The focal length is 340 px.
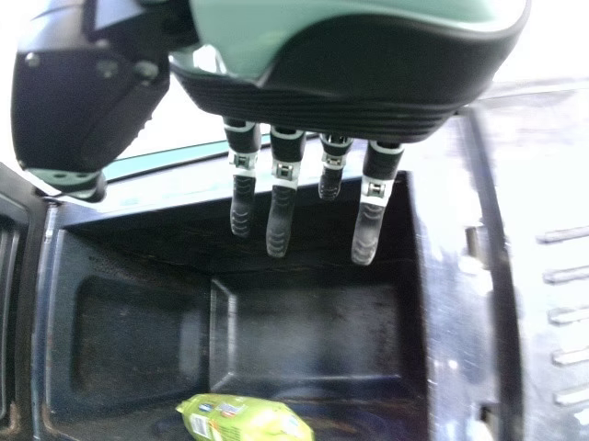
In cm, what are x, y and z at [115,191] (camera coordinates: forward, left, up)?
(23.9, 15.0, 0.5)

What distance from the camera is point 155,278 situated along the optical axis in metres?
0.39

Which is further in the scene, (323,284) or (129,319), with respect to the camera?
(323,284)

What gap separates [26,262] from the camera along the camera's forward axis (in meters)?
0.22

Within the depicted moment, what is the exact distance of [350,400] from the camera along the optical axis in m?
0.40

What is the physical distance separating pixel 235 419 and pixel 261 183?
16.4 cm

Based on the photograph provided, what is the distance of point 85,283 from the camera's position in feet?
0.90

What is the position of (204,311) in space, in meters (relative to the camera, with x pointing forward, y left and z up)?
(0.486, 0.158, -0.176)

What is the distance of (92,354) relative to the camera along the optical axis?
0.883 feet

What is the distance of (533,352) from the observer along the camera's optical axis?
11.3 centimetres

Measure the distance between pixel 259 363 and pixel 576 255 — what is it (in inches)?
18.79

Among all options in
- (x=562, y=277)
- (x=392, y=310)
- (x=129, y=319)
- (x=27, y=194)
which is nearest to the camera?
(x=562, y=277)

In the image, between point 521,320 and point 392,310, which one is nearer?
point 521,320

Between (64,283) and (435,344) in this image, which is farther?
(64,283)

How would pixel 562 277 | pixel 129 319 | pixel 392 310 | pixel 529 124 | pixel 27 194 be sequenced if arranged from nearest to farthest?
pixel 562 277 < pixel 529 124 < pixel 27 194 < pixel 129 319 < pixel 392 310

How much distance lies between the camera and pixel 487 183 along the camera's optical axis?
0.514 ft

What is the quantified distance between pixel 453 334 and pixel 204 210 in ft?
0.55

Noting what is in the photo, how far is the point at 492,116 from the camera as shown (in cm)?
15.5

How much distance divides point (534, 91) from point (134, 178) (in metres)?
0.27

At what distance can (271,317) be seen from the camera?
0.50m

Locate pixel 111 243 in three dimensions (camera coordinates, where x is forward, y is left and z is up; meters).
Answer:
(0.308, 0.200, -0.047)

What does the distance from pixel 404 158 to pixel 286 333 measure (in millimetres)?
384

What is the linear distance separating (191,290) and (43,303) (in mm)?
247
